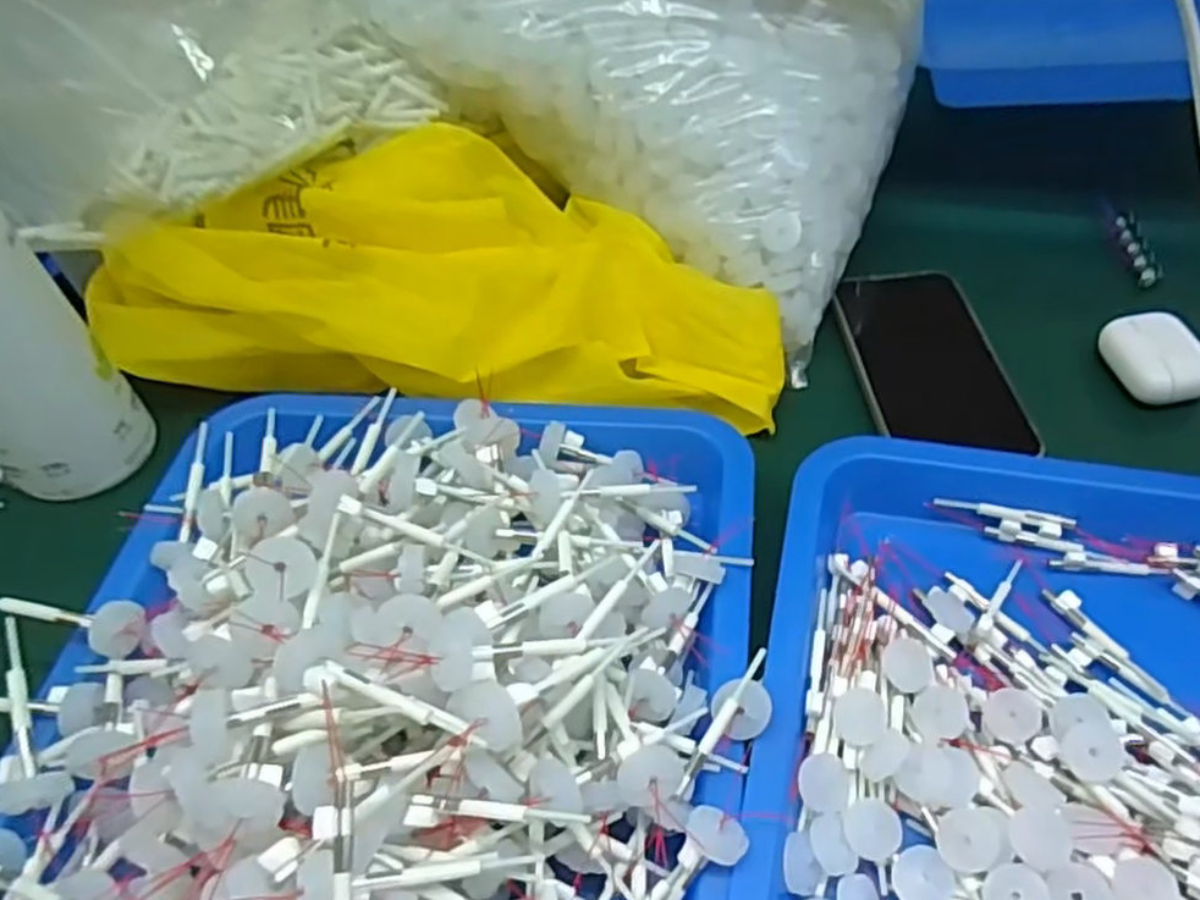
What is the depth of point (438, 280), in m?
0.397
